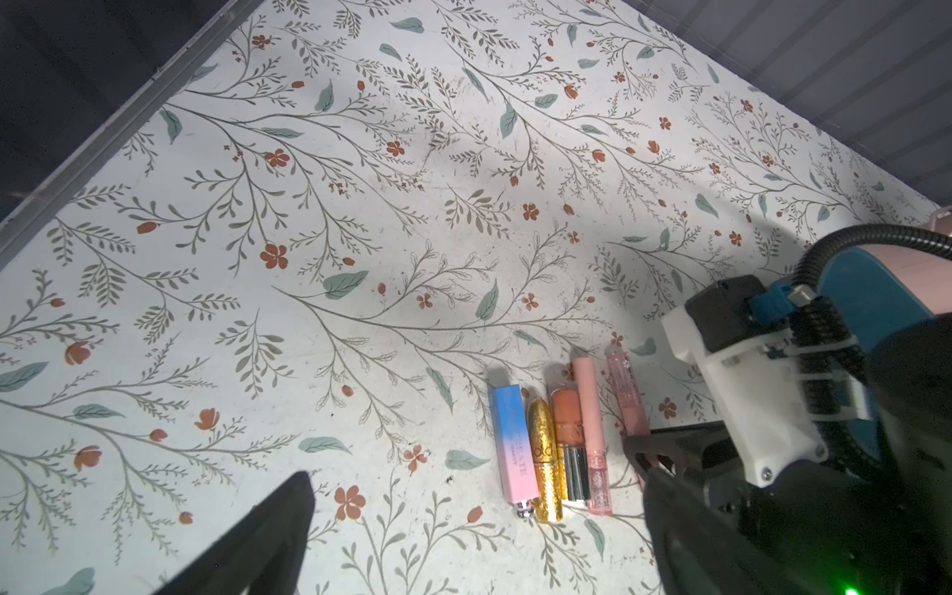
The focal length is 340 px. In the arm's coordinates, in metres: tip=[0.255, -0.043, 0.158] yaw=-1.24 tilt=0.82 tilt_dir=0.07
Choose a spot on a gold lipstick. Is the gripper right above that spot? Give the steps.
Gold lipstick: at (540, 416)
Spot straight below the gripper: (420, 444)
Error right in the picture ≈ 0.083 m
Error up in the picture ≈ 0.016 m
Picture right, in the arm's axes = (cos(yaw), sin(yaw)) = (cos(-1.24), sin(-1.24)) = (0.325, -0.946)
Picture up, in the arm's axes = (-sin(yaw), cos(yaw)) = (0.946, 0.325)
Move = error right * picture right + error up * picture up = 0.083 * (0.325, -0.946) + 0.016 * (0.946, 0.325) = (0.042, -0.073) m
Goal = tip + move = (0.255, -0.043) + (0.042, -0.073) = (0.297, -0.116) m
Distance to move = sqrt(0.042^2 + (-0.073)^2) = 0.084 m
Lined up (within 0.02 m)? 0.084 >= 0.02, so no
